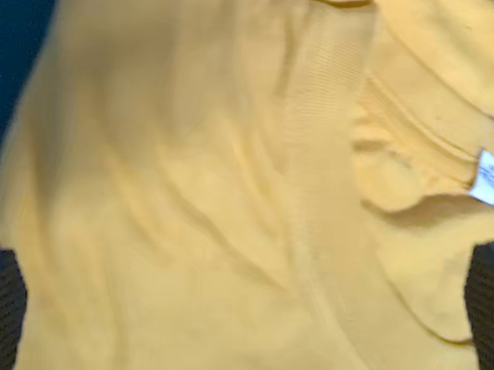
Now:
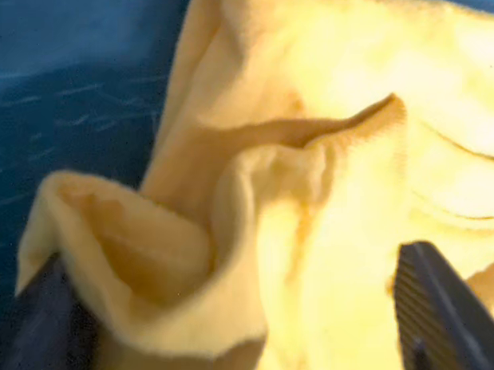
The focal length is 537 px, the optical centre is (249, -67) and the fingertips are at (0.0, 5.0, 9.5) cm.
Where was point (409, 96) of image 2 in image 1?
[384, 5]
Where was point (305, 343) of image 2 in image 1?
[286, 149]
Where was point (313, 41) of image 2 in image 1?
out of view
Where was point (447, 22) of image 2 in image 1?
out of view
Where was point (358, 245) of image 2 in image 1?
[328, 82]
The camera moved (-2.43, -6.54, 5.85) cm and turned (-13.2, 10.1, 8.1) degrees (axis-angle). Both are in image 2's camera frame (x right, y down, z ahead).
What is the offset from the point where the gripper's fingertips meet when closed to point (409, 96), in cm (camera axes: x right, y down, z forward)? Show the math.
Match in image 1: (384, 5)
Lens distortion: small
Corrected for the turn = (384, 5) rotated by (13.2, -10.1, -8.1) degrees = (286, -132)
Disparity in y = -132 − 96 = -228 px
Pixels from centre = -132 − (-67) = -65 px
Depth = (focal length × move down − pixels from centre × move ahead) ÷ disparity = (537 × (-6.54) − (-65) × 5.85) ÷ (-228) = (-3511.98 − (-380.25)) ÷ (-228) = -3131.73 ÷ (-228) = 13.7 cm
Right of the camera ≈ 4.1 cm
Down from the camera ≈ 3.9 cm
From the fingertips = (right, down, depth) − fingertips = (4.1, 3.9, 13.7) − (0.0, 5.0, 9.5) = (4.1, -1.1, 4.2) cm
Between the fingers? no
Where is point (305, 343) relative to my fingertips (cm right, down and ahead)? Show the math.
Match in image 1: (286, 149)
Lens distortion: small
Corrected for the turn = (286, 149) rotated by (13.2, -10.1, -8.1) degrees = (211, 15)
Disparity in y = 15 − 343 = -328 px
Pixels from centre = 15 − (-67) = 82 px
Depth = (focal length × move down − pixels from centre × move ahead) ÷ disparity = (537 × (-6.54) − 82 × 5.85) ÷ (-328) = (-3511.98 − 479.7) ÷ (-328) = -3991.68 ÷ (-328) = 12.2 cm
Right of the camera ≈ 1.3 cm
Down from the camera ≈ 8.7 cm
From the fingertips = (right, down, depth) − fingertips = (1.3, 8.7, 12.2) − (0.0, 5.0, 9.5) = (1.3, 3.7, 2.7) cm
Between the fingers? no
